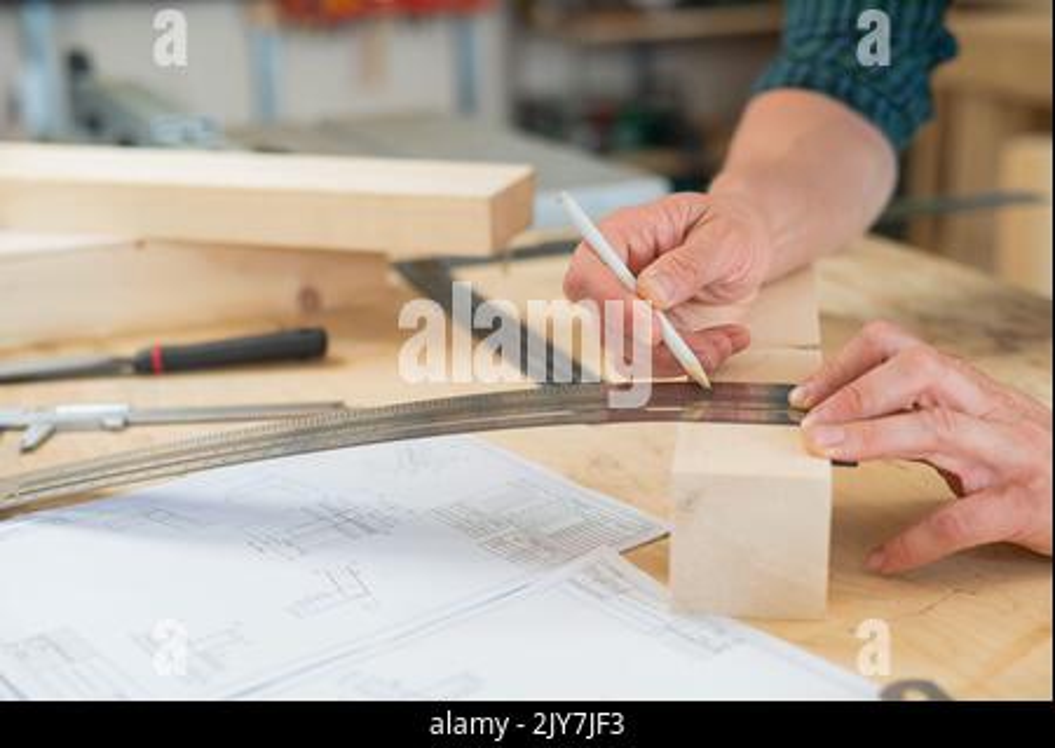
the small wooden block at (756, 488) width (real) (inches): 3.1
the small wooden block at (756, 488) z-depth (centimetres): 96.2
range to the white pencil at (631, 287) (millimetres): 1109
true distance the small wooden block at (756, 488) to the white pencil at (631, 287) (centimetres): 18.8
